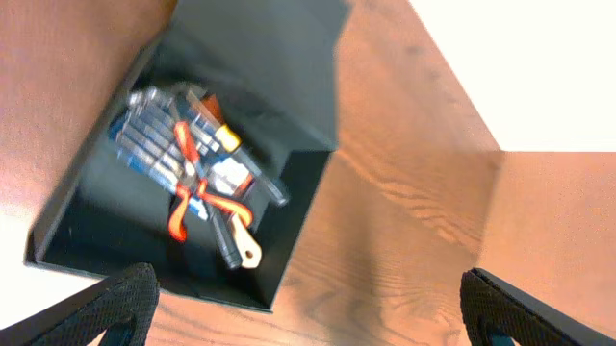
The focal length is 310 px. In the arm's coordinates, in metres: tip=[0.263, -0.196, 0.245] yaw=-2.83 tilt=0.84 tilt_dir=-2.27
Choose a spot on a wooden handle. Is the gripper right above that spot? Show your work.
Wooden handle: at (248, 248)
Spot straight below the gripper: (118, 200)
Error right in the image: about 0.111 m
Error up in the image: about -0.056 m
Image right, in the arm's axes = (cos(yaw), sin(yaw)) = (cos(-2.83), sin(-2.83)) = (-0.952, -0.307)
Image up, in the arm's axes = (-sin(yaw), cos(yaw)) = (0.307, -0.952)
Move = error right * image right + error up * image up = 0.111 * (-0.952, -0.307) + (-0.056) * (0.307, -0.952) = (-0.123, 0.019) m
Target = tip + move = (0.263, -0.196) + (-0.123, 0.019) = (0.140, -0.177) m
Length of the move = sqrt((-0.123)^2 + 0.019^2) = 0.124 m
Lined up (within 0.02 m)? 0.124 >= 0.02, so no
